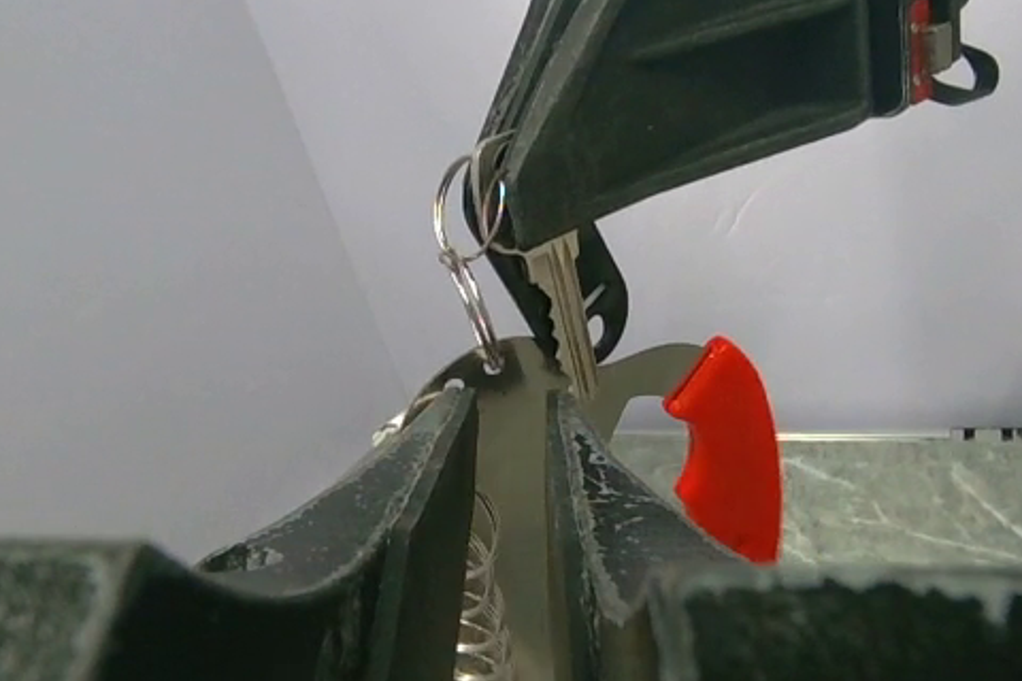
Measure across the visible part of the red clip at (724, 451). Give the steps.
True size ≈ 2.1 cm
Opposite edges: (688, 456), (777, 445)
Size in pixels = sqrt((777 - 688)^2 + (456 - 445)^2) = 90 px
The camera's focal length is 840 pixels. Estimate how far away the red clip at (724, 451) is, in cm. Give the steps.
Depth = focal length * true size / size in pixels = 840 * 2.1 / 90 = 19.6 cm
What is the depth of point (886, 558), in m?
0.605
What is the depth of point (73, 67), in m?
0.699
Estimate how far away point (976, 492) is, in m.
0.639
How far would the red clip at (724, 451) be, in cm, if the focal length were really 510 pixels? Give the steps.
Depth = focal length * true size / size in pixels = 510 * 2.1 / 90 = 11.9 cm
